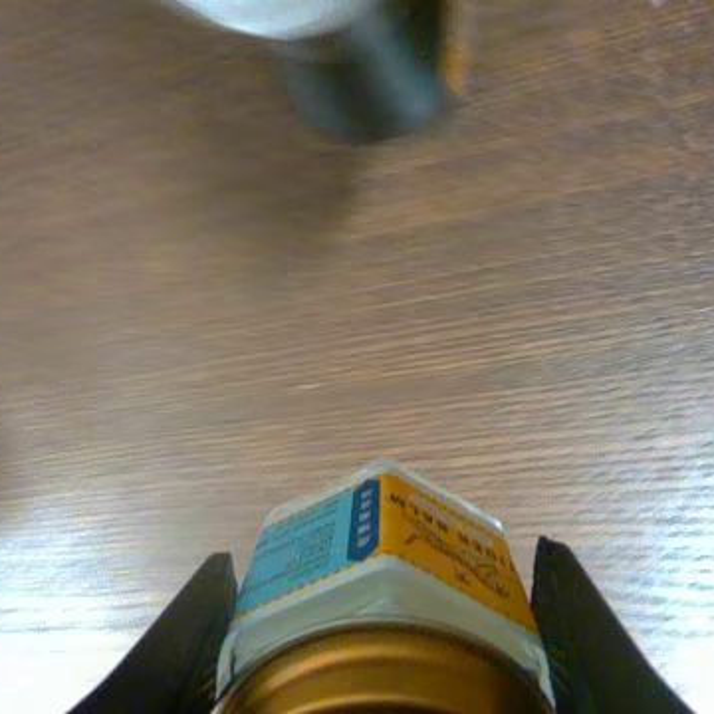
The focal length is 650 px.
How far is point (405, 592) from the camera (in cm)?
6.7
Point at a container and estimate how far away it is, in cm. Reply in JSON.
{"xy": [383, 621], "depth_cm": 6.5}
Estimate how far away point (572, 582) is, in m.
0.071
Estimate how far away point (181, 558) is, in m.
0.221
